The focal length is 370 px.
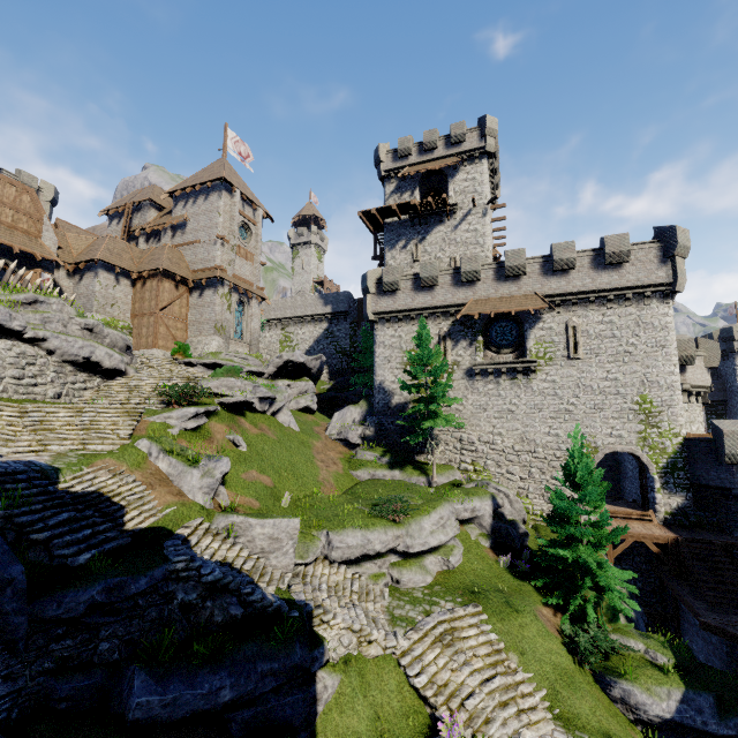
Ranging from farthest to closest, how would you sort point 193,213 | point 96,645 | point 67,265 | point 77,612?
point 193,213 → point 67,265 → point 96,645 → point 77,612

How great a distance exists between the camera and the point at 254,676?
9.05 m

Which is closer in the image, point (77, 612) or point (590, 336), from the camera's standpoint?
point (77, 612)

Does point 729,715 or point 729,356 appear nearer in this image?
point 729,715

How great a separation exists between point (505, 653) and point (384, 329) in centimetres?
2122

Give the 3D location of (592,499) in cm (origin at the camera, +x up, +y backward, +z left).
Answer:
(-556, -1567, -948)

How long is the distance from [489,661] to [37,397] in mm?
21656

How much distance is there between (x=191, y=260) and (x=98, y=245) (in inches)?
268

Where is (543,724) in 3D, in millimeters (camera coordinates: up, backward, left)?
(-10816, -11219, -5311)

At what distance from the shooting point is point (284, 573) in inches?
524

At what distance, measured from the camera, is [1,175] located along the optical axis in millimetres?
22969

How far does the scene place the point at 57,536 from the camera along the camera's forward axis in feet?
30.0

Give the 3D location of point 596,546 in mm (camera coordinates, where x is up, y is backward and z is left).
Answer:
(-7855, -16375, -10106)

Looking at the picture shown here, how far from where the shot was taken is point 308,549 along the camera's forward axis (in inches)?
567

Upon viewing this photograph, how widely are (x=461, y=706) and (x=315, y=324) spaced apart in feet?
132

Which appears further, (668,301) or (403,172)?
(403,172)

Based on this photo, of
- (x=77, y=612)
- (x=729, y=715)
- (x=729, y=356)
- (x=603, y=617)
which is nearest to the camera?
(x=77, y=612)

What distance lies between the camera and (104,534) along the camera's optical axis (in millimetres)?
10273

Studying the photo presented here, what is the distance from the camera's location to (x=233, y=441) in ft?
62.3

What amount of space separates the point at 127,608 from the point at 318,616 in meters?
5.43

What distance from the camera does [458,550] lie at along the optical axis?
17.5 metres

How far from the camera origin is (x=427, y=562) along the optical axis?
663 inches

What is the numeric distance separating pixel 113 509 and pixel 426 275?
2321 centimetres
